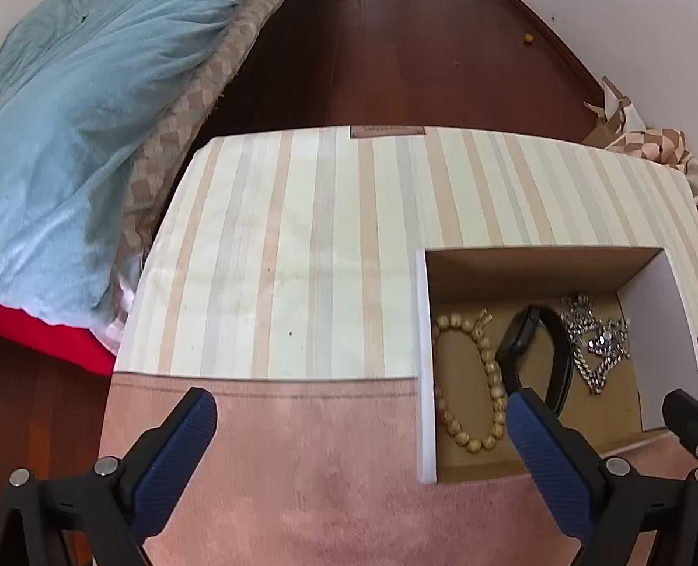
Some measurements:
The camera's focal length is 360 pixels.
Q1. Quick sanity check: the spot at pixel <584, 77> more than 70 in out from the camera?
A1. Nope.

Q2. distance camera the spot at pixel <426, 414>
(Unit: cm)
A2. 14.9 cm.

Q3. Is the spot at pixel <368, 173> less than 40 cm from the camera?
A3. Yep.

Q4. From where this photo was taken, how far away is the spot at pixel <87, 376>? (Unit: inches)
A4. 28.3 in.

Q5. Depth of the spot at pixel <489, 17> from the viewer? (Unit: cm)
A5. 133.8 cm.

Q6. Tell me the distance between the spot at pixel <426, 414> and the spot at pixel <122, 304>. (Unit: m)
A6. 0.340 m.

